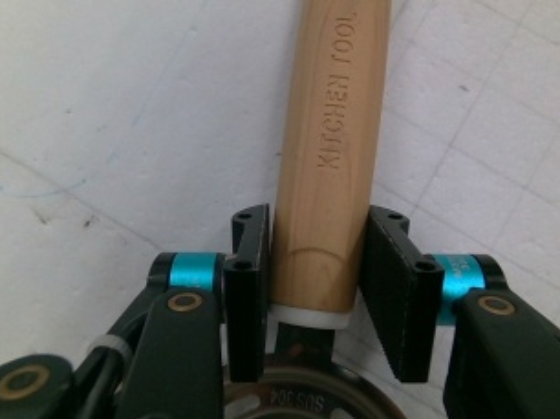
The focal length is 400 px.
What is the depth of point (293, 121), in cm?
8.9
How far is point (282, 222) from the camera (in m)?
0.089
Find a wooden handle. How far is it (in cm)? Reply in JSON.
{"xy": [335, 96], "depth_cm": 8.7}
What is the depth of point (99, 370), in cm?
6.3
